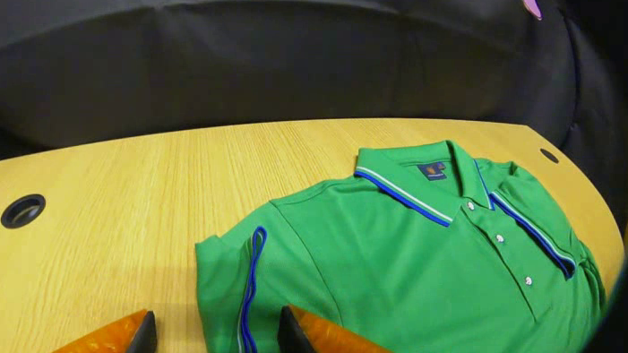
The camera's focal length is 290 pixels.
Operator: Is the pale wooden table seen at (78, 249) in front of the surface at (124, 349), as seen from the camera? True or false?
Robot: False
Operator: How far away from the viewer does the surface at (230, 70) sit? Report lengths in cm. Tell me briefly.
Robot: The distance from the camera to the surface at (230, 70) is 31.4cm.
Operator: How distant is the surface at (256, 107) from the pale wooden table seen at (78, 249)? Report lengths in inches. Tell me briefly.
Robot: Straight-line distance, the pale wooden table seen at (78, 249) to the surface at (256, 107): 11.1in.
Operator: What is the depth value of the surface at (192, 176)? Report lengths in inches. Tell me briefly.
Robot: The camera is separated from the surface at (192, 176) by 9.3in.
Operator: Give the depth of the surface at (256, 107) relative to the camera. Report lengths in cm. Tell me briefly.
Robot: The surface at (256, 107) has a depth from the camera of 35.6cm.
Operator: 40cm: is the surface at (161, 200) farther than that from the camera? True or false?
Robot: False
